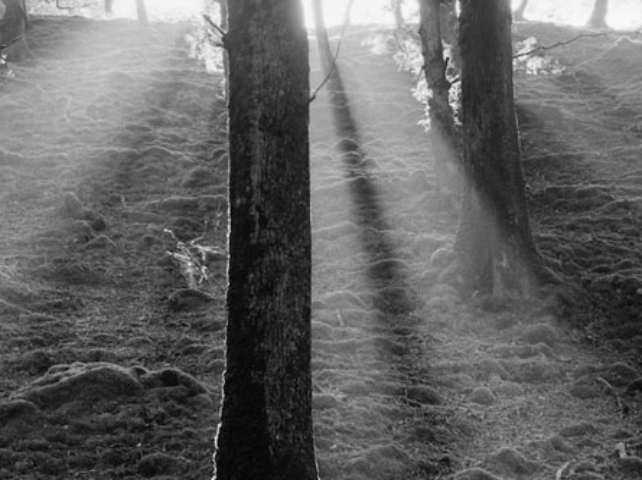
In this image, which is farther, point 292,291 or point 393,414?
point 393,414

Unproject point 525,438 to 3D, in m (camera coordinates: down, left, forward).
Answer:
(2.26, -2.33, 8.82)

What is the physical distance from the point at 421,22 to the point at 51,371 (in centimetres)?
1037

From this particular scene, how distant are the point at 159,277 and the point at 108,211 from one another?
4137 millimetres

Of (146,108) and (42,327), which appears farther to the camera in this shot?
(146,108)

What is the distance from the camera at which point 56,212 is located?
18.1m

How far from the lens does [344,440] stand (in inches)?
351

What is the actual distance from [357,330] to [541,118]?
1286 cm

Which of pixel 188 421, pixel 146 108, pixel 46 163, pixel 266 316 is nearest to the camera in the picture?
pixel 266 316

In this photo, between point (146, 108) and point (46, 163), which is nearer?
point (46, 163)

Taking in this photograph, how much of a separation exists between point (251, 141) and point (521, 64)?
554 inches

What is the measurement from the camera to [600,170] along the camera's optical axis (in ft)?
59.9

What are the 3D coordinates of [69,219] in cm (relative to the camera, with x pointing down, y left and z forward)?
(-43, 540, 1761)

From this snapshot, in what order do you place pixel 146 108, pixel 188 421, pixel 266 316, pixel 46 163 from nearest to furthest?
pixel 266 316 → pixel 188 421 → pixel 46 163 → pixel 146 108

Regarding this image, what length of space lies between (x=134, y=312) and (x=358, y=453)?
6.03 meters

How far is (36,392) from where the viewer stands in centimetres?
979

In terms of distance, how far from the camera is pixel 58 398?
9.82 meters

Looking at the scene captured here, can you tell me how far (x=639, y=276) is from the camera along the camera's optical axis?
12.6m

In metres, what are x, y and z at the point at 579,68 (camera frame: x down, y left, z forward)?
(-6.25, -9.40, 28.30)

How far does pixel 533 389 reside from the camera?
10.00 meters

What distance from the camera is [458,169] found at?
1719cm

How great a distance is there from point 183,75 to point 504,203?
2137cm

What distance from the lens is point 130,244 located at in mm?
16562
